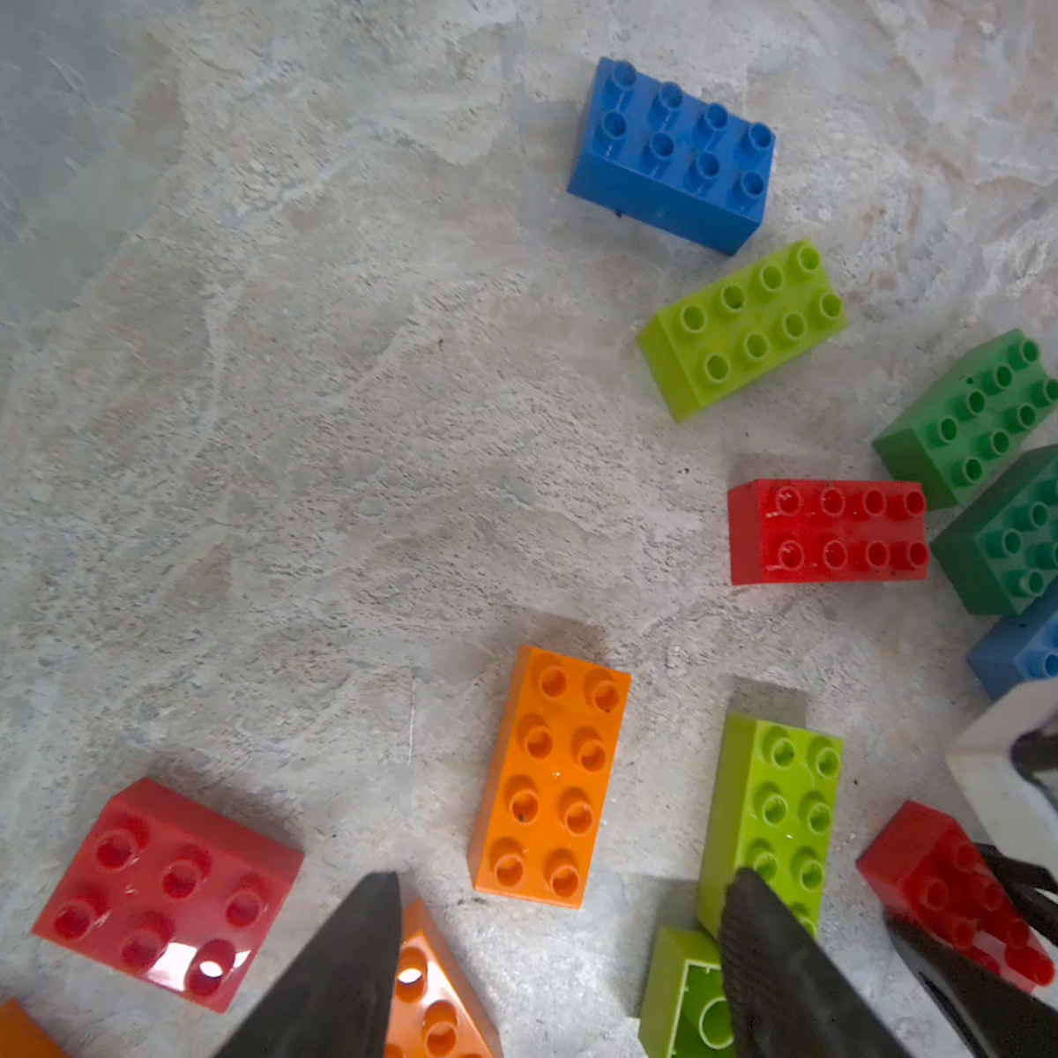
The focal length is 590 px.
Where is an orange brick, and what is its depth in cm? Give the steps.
Location: (549, 778)
Endpoints: (491, 766), (606, 791)
Span in pixels = sqrt((606 - 491)^2 + (791 - 766)^2) = 118 px
Actual span: about 3.3 cm
Distance from the camera = focal length * actual span / span in pixels = 590 * 3.3 / 118 = 16.5 cm
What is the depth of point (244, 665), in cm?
16.3
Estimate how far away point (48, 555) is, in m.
0.154
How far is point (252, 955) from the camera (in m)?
0.143
